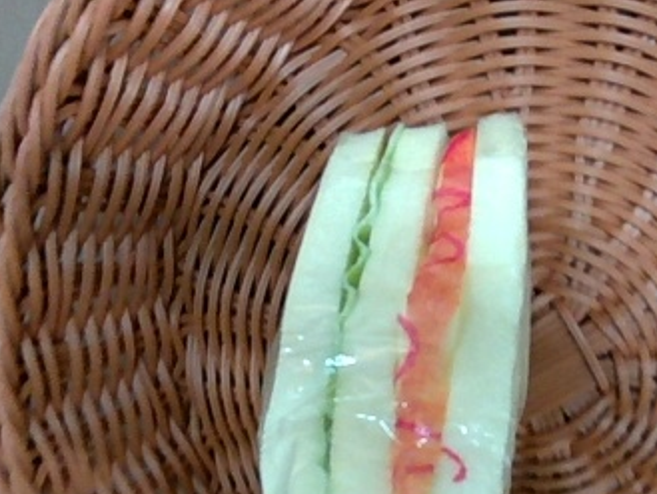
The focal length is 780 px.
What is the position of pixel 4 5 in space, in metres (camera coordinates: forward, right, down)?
(0.253, -0.094, -0.070)

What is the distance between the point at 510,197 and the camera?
165 millimetres

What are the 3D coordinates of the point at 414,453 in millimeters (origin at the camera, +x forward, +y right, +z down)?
(135, 15, 37)

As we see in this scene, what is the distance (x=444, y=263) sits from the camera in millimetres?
157

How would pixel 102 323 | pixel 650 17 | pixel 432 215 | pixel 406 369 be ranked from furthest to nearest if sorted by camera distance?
1. pixel 102 323
2. pixel 650 17
3. pixel 432 215
4. pixel 406 369

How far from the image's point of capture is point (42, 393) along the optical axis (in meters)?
0.21

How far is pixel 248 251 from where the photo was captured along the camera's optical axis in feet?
0.76

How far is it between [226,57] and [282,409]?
0.10 m

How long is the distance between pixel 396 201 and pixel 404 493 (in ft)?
0.21

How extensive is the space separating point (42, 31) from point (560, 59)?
127 millimetres

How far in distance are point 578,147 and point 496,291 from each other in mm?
74

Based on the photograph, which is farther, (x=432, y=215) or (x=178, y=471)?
(x=178, y=471)

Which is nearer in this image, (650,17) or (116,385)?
(650,17)

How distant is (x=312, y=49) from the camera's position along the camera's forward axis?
0.22 metres

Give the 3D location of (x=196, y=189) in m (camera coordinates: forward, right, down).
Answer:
(0.231, -0.037, -0.016)

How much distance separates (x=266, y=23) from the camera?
212 millimetres

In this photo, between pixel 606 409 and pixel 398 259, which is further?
pixel 606 409

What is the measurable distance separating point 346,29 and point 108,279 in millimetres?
94

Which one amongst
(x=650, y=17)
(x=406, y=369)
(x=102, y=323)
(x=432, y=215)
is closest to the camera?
(x=406, y=369)

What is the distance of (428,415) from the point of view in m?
0.14

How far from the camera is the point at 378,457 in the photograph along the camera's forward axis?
13.5 centimetres

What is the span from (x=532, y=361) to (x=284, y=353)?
0.09 m

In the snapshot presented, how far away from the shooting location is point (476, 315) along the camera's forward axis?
150 millimetres
